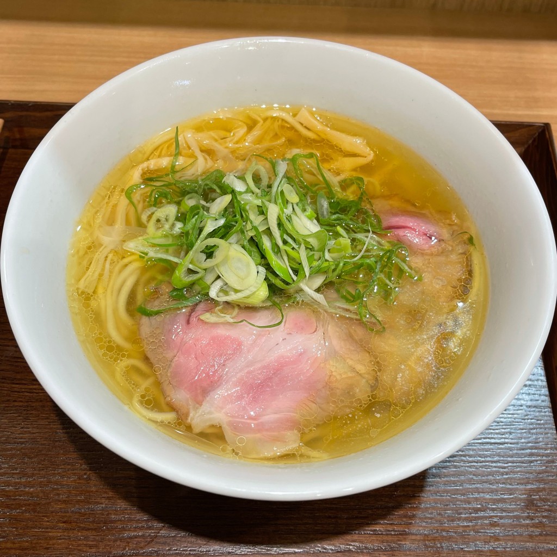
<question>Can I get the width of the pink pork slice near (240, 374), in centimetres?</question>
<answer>Probably around 6.5 cm.</answer>
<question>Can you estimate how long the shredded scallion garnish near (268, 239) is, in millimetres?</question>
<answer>My estimate is 98 mm.</answer>
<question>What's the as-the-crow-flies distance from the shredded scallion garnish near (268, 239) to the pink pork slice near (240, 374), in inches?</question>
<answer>1.9 in or so.</answer>
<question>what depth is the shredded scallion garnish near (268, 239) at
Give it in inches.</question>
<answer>The shredded scallion garnish near (268, 239) sits about 9.9 in away.</answer>
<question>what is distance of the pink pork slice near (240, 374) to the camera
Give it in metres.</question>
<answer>Looks like 0.247 m.</answer>
